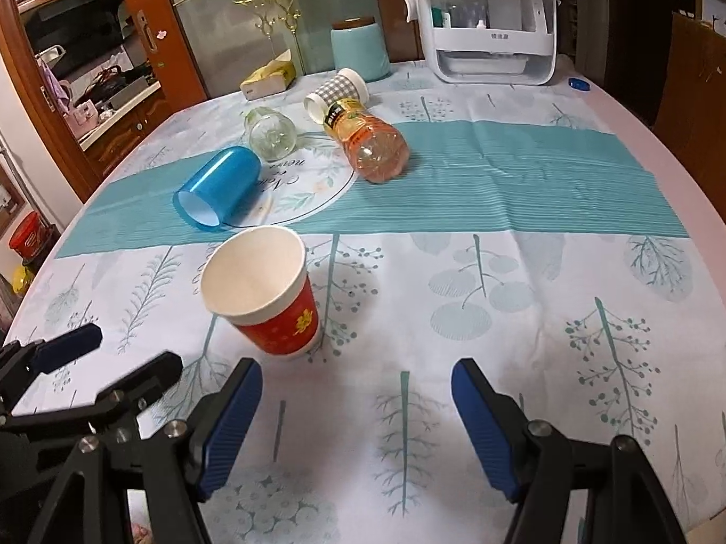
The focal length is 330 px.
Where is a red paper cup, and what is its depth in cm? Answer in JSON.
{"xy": [256, 283], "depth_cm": 20.1}
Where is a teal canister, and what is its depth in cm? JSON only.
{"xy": [356, 38], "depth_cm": 49.9}
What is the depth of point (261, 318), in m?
0.177
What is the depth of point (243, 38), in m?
0.651
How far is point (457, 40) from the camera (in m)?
0.430
